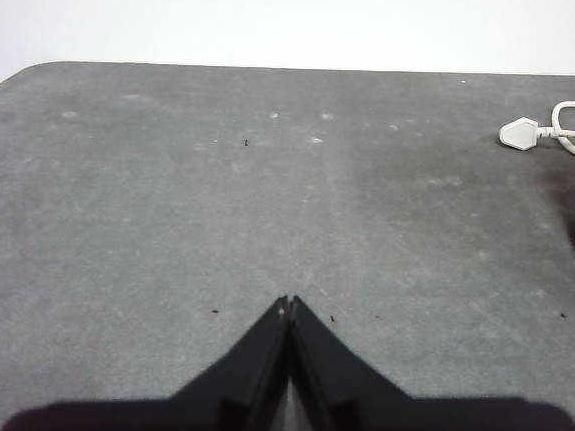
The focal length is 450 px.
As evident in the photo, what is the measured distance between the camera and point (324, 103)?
22.52 inches

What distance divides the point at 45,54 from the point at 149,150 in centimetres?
36.0

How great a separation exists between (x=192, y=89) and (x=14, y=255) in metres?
0.352

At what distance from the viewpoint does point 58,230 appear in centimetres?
33.3

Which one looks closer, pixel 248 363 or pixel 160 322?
pixel 248 363

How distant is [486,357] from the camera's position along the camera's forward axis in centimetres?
25.3

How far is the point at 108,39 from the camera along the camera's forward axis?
2.183ft

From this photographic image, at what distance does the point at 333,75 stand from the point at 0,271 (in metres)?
0.512

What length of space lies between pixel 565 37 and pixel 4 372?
0.814 m

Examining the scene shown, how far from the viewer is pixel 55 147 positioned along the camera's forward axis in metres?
0.442

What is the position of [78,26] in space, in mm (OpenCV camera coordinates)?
(-298, -270, 655)

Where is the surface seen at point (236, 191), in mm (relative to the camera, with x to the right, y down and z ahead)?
(-44, -21, 388)

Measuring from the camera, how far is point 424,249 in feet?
1.089

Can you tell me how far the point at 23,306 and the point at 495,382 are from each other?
27.1 centimetres

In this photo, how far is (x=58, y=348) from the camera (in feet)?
0.811

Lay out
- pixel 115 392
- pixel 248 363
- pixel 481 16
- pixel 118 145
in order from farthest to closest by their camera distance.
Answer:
pixel 481 16, pixel 118 145, pixel 115 392, pixel 248 363

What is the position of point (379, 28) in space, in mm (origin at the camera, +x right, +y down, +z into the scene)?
(136, -276, 674)

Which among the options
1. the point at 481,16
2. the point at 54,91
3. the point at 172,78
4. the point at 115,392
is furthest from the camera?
the point at 481,16

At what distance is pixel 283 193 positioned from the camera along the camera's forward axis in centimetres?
38.8

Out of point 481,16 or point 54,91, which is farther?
point 481,16

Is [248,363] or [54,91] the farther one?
[54,91]

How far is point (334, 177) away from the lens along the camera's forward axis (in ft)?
1.363

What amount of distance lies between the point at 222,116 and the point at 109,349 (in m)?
0.335
